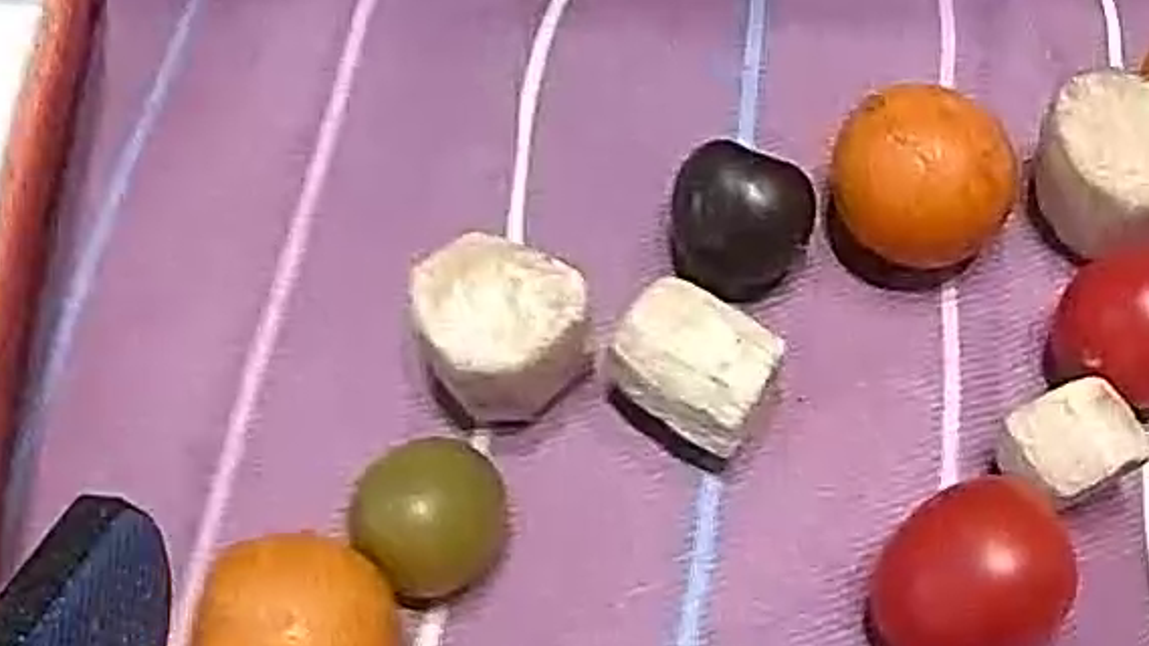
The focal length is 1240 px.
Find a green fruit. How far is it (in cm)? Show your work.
Location: (429, 517)
Opposite edges: (381, 454), (486, 579)
Apparent span = √((486 - 381)² + (579 - 454)²) = 163 px
True span ≈ 2.7 cm
Depth = focal length · true span / apparent span = 1240 · 2.7 / 163 = 20.5 cm
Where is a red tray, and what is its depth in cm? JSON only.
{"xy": [25, 184], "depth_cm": 21.7}
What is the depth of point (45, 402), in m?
0.22
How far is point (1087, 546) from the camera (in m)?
0.21
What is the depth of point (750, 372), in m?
0.21
